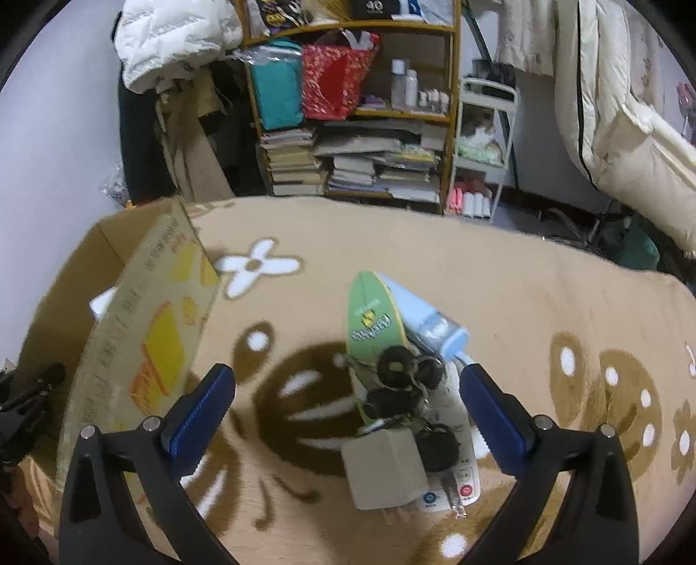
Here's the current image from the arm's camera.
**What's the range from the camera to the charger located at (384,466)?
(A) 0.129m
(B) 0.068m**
(A) 0.129m

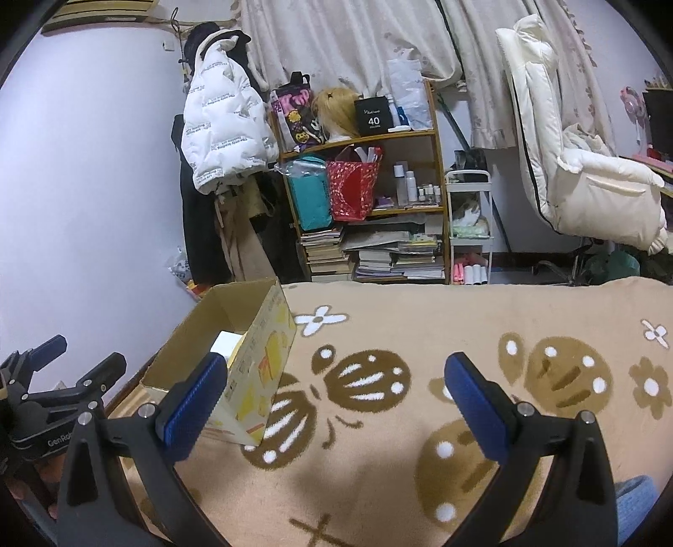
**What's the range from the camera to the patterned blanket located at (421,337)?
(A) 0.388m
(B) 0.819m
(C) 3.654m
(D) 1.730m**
(A) 0.388m

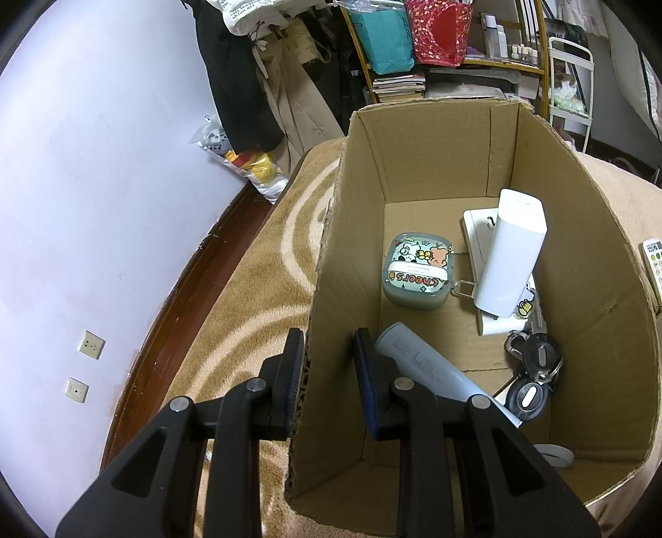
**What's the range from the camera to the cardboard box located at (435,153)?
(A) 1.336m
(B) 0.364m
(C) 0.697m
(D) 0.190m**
(D) 0.190m

